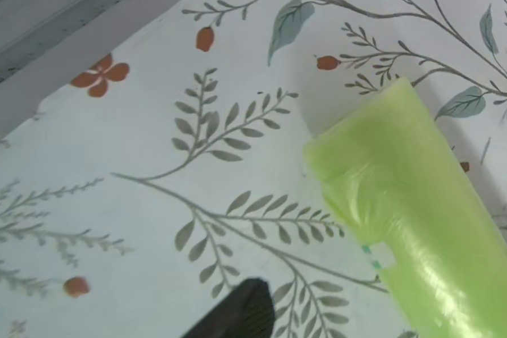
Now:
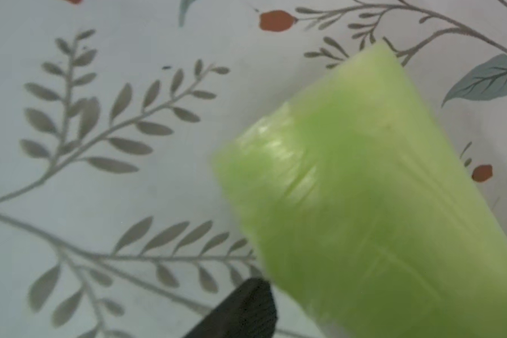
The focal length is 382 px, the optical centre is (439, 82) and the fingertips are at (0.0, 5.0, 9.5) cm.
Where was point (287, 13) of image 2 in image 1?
[334, 58]
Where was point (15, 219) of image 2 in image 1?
[167, 189]
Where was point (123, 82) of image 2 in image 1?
[233, 102]
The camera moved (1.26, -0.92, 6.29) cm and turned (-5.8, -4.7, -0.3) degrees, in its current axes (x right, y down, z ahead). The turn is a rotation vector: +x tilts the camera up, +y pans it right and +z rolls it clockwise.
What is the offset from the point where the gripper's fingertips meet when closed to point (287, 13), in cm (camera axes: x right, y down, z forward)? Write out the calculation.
In image 1: (334, 58)
Lens distortion: small
With the camera's turn undone = (334, 58) rotated by (5.8, 4.7, 0.3) degrees = (366, 19)
Shift in x = 366 - 287 = 79 px
Pixels from centre = 366 - 439 = -73 px
Depth = (focal length * move right - pixels from centre * move ahead) / shift = (382 * 1.26 - (-73) * 6.29) / 79 = (481.32 - (-459.17)) / 79 = 940.49 / 79 = 11.9 cm
Right of the camera: about -4.7 cm
Down from the camera: about -2.0 cm
From the fingertips = (right, down, depth) - fingertips = (-4.7, -2.0, 11.9) - (0.0, 5.0, 9.5) = (-4.7, -7.0, 2.4) cm
If I closed now, would that point be between the fingertips? no
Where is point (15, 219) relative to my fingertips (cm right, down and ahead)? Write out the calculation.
In image 1: (167, 189)
Lens distortion: small
With the camera's turn undone = (167, 189) rotated by (5.8, 4.7, 0.3) degrees = (216, 143)
Shift in x = 216 - 15 = 201 px
Pixels from centre = 216 - 439 = -223 px
Depth = (focal length * move right - pixels from centre * move ahead) / shift = (382 * 1.26 - (-223) * 6.29) / 201 = (481.32 - (-1402.67)) / 201 = 1883.99 / 201 = 9.4 cm
Right of the camera: about -10.5 cm
Down from the camera: about 3.2 cm
From the fingertips = (right, down, depth) - fingertips = (-10.5, 3.2, 9.4) - (0.0, 5.0, 9.5) = (-10.5, -1.8, -0.1) cm
If I closed now, would that point be between the fingertips? no
